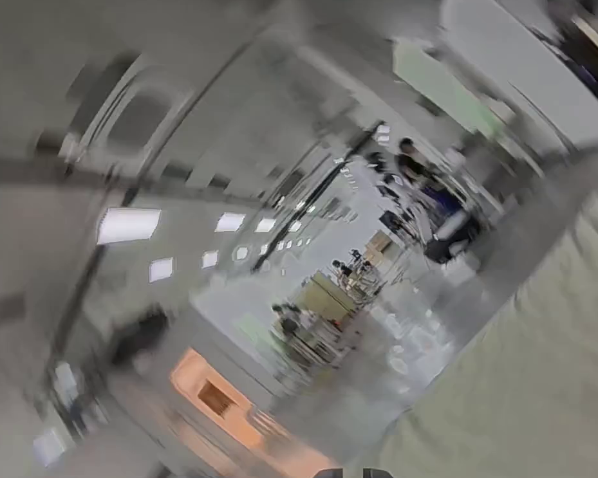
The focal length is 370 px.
Operator: Tell me how far into the scene the point at (289,285) sits, measured from the camera. (Unit: m)
Robot: 7.51
Operator: Determine whether the point at (353,377) is positioned at a distance of less than 2 meters from the camera. (yes/no)
Robot: No
Operator: Is the separation between the point at (510,269) and the camera under 3.9 meters? (yes/no)
Robot: Yes
